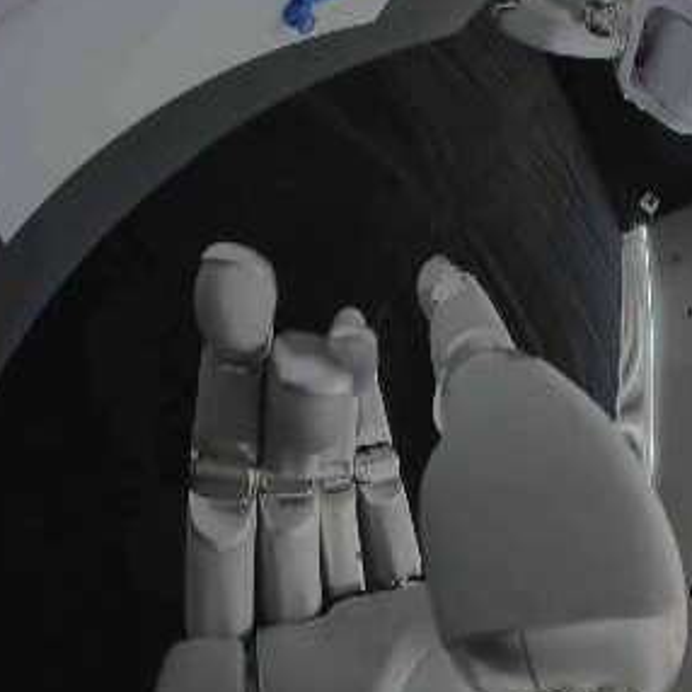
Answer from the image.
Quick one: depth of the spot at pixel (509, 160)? ~1172 mm
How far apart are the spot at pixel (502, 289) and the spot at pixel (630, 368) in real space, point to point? ~1175 mm
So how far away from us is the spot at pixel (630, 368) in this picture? ~1357 mm
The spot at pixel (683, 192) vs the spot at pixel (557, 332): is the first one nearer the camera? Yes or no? No
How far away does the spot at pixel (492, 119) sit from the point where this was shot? ~1178 mm
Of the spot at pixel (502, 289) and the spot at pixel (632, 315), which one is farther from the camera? The spot at pixel (632, 315)
